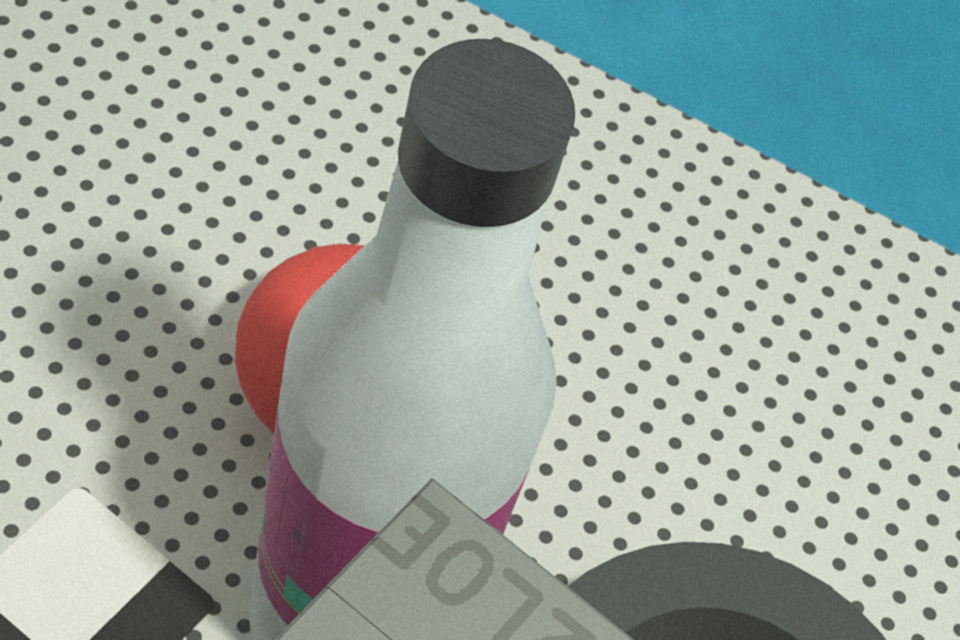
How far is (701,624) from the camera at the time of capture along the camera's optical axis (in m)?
0.497

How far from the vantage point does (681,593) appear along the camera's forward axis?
1.602 ft

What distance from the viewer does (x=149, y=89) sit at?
1.995ft

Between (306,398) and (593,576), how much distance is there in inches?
4.96

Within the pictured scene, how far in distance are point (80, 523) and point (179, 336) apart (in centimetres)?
6.8

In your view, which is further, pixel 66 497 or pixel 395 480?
pixel 66 497

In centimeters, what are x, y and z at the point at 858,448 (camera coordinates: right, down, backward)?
(11.8, 4.0, -57.9)

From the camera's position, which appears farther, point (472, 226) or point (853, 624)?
point (853, 624)

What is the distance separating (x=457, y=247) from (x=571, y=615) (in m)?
0.073

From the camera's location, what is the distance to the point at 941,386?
59.6 cm

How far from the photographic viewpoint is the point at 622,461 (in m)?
0.563

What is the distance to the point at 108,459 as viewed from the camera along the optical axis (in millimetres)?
535

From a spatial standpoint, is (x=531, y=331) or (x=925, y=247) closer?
(x=531, y=331)

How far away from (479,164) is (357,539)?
124 mm

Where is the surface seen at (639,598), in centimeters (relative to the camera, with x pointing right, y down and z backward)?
(4.2, 7.3, -48.6)

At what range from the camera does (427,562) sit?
0.311m

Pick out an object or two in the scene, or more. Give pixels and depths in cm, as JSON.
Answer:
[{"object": "bottle", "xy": [422, 331], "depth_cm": 36.5}]

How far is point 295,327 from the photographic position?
1.325ft
